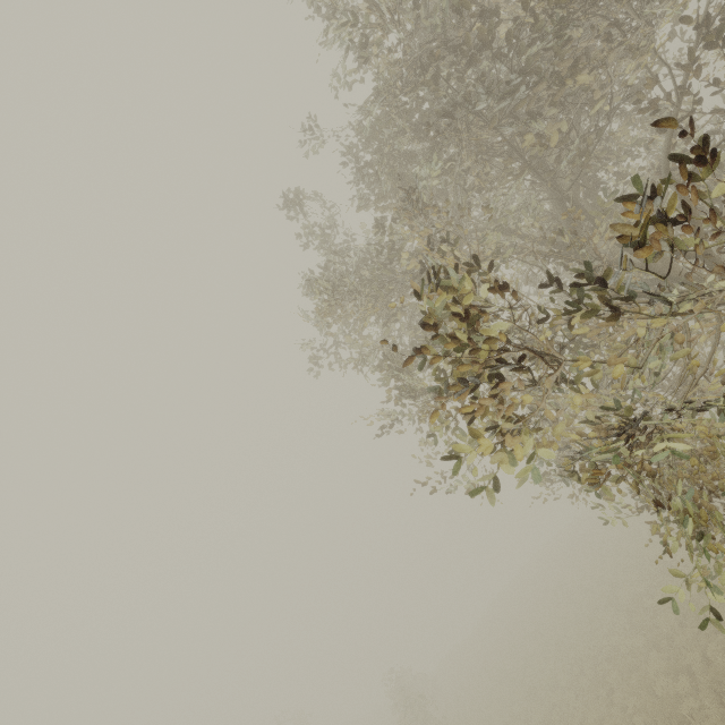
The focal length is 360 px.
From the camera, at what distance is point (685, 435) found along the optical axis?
240 centimetres

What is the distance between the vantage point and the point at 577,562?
94.4ft

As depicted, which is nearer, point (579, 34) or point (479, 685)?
point (579, 34)

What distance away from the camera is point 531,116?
18.1 ft

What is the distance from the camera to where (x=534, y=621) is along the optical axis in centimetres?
2473

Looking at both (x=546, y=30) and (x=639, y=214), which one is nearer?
(x=639, y=214)

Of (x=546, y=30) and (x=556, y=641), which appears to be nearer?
(x=546, y=30)

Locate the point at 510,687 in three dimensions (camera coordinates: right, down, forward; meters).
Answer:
(7.85, 17.23, 19.25)

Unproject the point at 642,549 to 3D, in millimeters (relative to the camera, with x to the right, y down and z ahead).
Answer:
(15819, 10578, 20453)

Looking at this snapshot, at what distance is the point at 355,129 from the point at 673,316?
6.17 metres

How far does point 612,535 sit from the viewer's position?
27.5 meters

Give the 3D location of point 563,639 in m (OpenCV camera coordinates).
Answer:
(10.60, 14.60, 19.11)

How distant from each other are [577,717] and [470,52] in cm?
1975

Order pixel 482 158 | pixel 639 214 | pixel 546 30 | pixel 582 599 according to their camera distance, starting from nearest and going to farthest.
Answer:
pixel 639 214 → pixel 546 30 → pixel 482 158 → pixel 582 599

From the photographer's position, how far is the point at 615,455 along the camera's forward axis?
2459 millimetres

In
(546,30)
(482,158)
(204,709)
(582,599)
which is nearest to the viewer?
(546,30)
